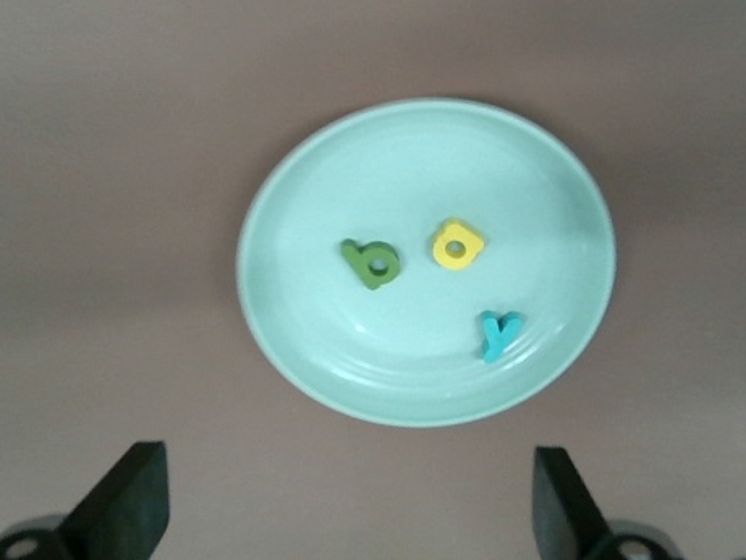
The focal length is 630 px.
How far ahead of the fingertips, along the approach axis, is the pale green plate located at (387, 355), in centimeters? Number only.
21
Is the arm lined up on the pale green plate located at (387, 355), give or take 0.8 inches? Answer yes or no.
no
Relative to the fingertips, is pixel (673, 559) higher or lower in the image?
lower
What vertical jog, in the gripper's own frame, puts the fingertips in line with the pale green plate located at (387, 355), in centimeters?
4 down
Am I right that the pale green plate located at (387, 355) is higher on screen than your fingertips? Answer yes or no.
yes
